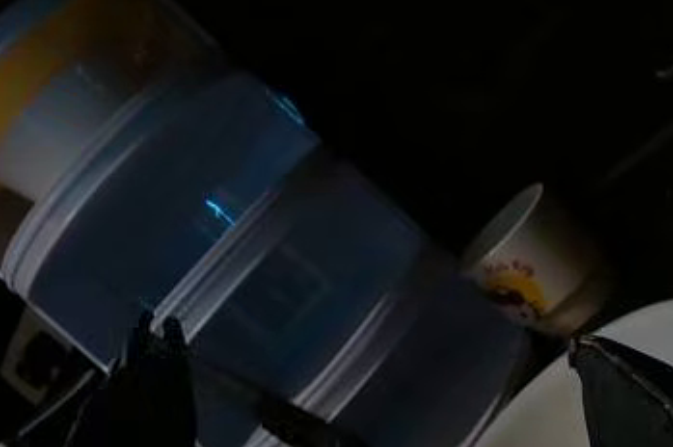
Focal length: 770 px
[request] Assuming the camera doesn't move, which way should the small printed cup be pushed sideways so it sits in the horizontal centre of the image?
A) right B) left
[reply] B)
[request] Is the small printed cup more than 2 inches wide from edge to edge?
A) No B) Yes
[reply] B)
